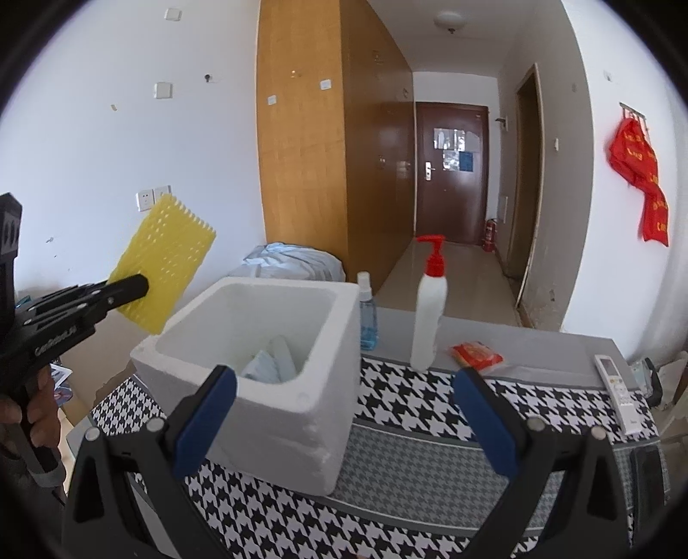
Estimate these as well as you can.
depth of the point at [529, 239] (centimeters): 211.9
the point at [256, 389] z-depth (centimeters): 15.1
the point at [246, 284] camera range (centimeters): 29.9
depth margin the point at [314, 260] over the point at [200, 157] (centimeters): 37.8
